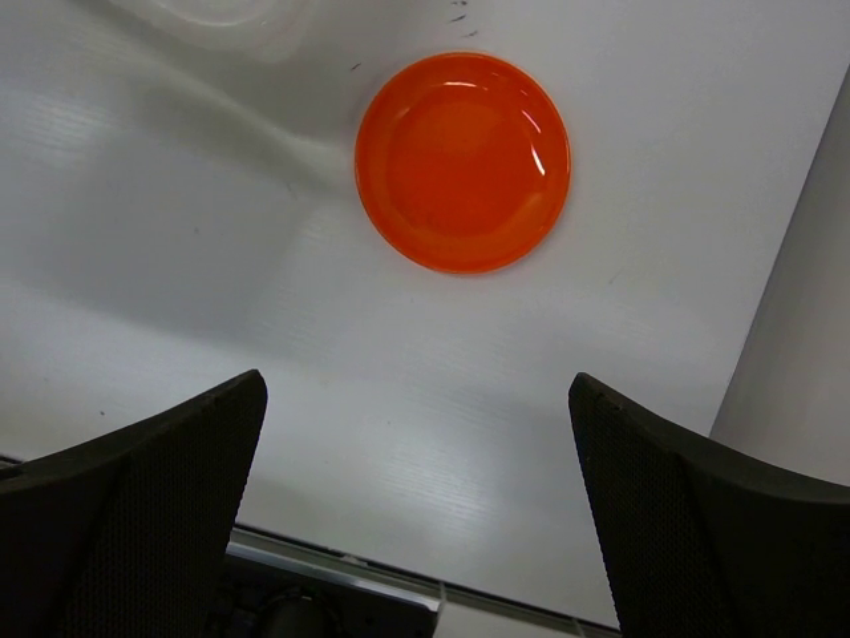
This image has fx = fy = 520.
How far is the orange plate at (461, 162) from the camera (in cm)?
35.5
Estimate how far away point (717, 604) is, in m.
0.07
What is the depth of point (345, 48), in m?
0.36
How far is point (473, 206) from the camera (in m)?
0.37
